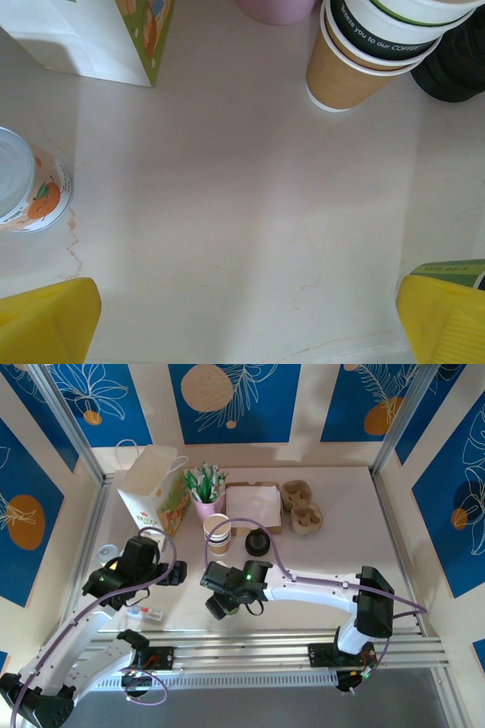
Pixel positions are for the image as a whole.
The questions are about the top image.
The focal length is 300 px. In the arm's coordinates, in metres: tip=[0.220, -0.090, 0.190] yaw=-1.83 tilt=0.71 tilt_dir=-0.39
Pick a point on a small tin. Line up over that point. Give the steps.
Small tin: pixel (30, 190)
Going straight down, the gripper lands at: (226, 271)
Gap right in the picture ≈ -0.142 m
Gap up in the picture ≈ 0.059 m
Picture right, in the arm's axes = (cos(yaw), sin(yaw)) = (cos(-1.83), sin(-1.83)) = (-0.256, -0.967)
Picture up, in the arm's axes = (-sin(yaw), cos(yaw)) = (0.967, -0.256)
Move = gap right × picture right + gap up × picture up = -0.142 × (-0.256, -0.967) + 0.059 × (0.967, -0.256) = (0.093, 0.122) m
Goal = tip + move = (0.220, -0.090) + (0.093, 0.122) = (0.313, 0.032) m
Length of the move = √(0.093² + 0.122²) = 0.153 m
Already lined up (within 0.02 m)? 0.153 ≥ 0.02, so no
